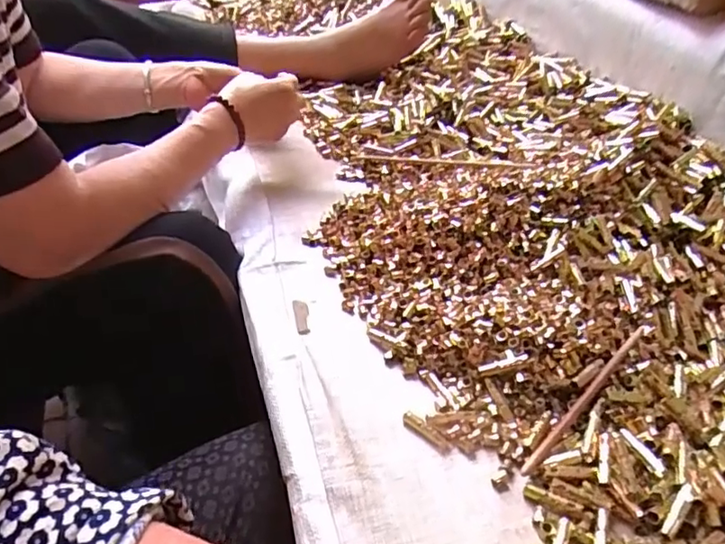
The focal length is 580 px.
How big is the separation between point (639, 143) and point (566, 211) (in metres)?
0.160

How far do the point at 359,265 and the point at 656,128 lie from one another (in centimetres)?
42.7

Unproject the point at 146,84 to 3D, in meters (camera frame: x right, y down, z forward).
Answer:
(-0.289, -0.251, 0.774)

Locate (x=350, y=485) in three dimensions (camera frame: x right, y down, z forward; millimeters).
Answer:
(-8, 144, 390)

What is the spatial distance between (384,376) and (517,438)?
11.6 centimetres

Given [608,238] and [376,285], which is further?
[608,238]

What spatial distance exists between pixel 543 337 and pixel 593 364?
4.5cm

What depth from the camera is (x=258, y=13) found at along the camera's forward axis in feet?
4.140

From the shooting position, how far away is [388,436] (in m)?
0.438

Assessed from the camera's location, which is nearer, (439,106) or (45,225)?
(45,225)

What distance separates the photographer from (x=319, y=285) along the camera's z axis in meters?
0.568

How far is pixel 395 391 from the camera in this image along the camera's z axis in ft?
1.561

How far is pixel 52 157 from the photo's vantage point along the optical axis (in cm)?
48.5

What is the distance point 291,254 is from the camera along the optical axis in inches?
23.84

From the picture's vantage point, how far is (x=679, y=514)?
379 mm

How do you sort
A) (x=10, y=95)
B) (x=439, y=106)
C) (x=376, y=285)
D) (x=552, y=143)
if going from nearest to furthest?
(x=10, y=95) → (x=376, y=285) → (x=552, y=143) → (x=439, y=106)

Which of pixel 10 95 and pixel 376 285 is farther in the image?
pixel 376 285

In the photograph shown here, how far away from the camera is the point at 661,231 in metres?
0.651

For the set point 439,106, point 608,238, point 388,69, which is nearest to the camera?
point 608,238

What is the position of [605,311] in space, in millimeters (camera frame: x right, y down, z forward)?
(222, 36, 528)

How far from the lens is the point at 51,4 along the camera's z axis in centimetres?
96.4

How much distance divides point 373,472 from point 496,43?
0.888 m

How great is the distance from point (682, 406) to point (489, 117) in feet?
1.798
